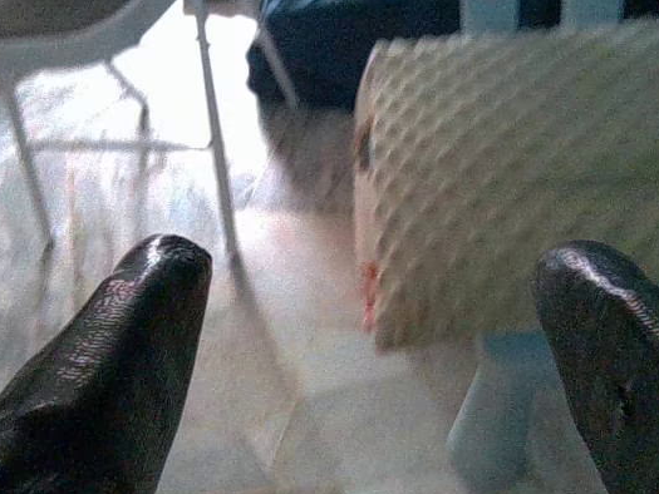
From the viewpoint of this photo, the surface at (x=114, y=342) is 2.6 inches away.
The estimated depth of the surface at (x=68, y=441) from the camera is 2.3 inches.
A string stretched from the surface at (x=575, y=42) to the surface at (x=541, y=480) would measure 18.3 inches.
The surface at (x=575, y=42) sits 15.2 inches from the camera.
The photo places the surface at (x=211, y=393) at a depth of 29.0 inches.
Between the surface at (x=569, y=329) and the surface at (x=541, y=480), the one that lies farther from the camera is the surface at (x=541, y=480).
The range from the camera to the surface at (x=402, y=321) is 12.3 inches.
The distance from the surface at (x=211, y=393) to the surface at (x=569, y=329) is 27.9 inches.
